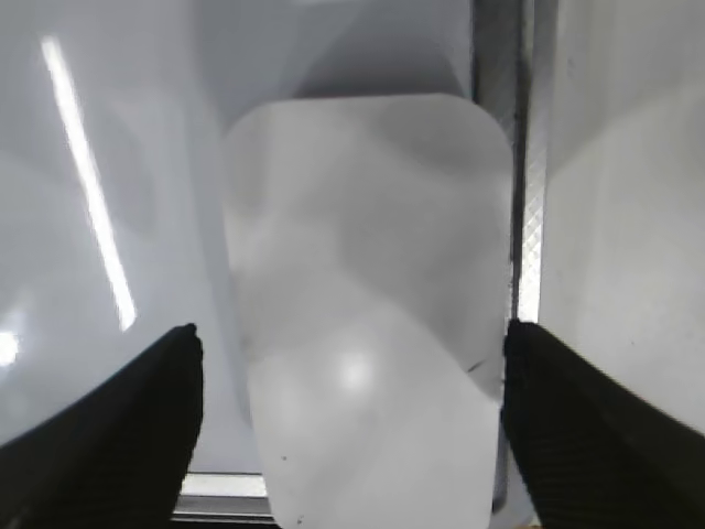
camera-to-surface at [379, 392] distance (m): 0.130
farther object (the surface at [689, 439] | the surface at [63, 168]): surface at [63, 168]
the surface at [277, 76] depth (from camera) (m): 0.135
